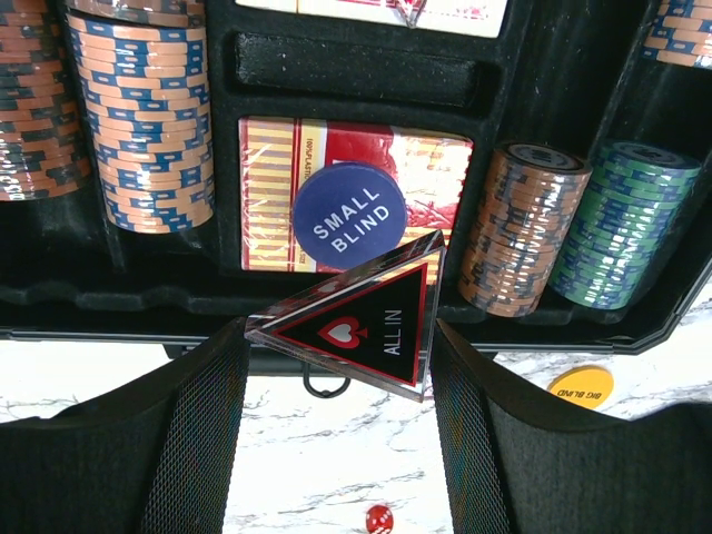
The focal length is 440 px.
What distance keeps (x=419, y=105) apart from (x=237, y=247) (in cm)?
9.6

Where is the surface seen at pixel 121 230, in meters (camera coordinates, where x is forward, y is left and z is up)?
(0.181, 0.100, 0.017)

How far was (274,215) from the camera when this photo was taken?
18.0 centimetres

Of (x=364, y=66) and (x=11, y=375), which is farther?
(x=11, y=375)

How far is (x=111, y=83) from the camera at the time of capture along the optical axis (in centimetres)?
13.1

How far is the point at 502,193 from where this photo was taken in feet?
0.572

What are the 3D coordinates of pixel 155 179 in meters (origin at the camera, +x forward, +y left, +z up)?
(0.148, 0.070, 0.032)

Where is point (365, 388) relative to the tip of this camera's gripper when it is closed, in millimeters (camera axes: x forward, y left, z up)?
(137, -10, -57)

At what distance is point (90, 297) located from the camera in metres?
0.178

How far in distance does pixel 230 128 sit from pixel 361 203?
0.186ft

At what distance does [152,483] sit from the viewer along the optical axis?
79 millimetres

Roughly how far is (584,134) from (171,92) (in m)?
0.159

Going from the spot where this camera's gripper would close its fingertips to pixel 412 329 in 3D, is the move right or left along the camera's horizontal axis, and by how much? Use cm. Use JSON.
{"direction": "right", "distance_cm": 2.4}

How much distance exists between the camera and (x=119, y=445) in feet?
0.223

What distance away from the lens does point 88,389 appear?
0.263 meters

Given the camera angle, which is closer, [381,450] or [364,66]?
[364,66]

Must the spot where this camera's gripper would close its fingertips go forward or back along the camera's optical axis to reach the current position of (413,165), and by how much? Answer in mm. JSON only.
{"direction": "forward", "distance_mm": 24}

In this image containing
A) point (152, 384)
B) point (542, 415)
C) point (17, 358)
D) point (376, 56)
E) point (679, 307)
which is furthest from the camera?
point (17, 358)

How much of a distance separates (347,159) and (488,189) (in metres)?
0.060

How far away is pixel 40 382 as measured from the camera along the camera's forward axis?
0.256 meters

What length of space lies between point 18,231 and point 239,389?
125 mm

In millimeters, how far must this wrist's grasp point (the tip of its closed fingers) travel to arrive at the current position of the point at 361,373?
17

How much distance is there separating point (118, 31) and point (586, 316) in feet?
0.724

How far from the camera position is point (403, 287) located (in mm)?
138

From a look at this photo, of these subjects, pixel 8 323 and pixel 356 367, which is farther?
pixel 8 323

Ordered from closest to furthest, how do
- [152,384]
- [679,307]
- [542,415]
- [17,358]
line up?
[542,415] → [152,384] → [679,307] → [17,358]

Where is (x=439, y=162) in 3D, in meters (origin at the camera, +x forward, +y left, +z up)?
(0.174, -0.032, 0.044)
